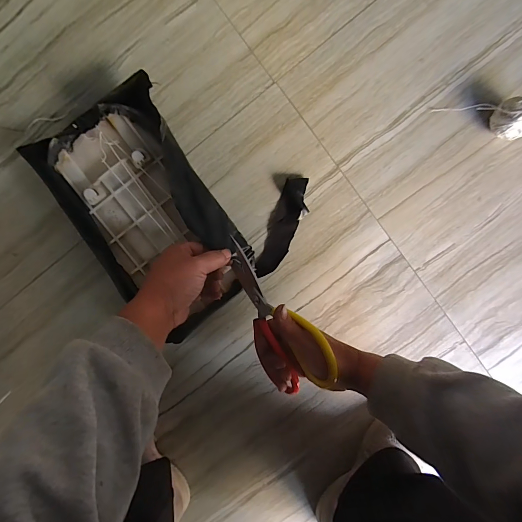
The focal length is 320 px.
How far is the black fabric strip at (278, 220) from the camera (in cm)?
45.5
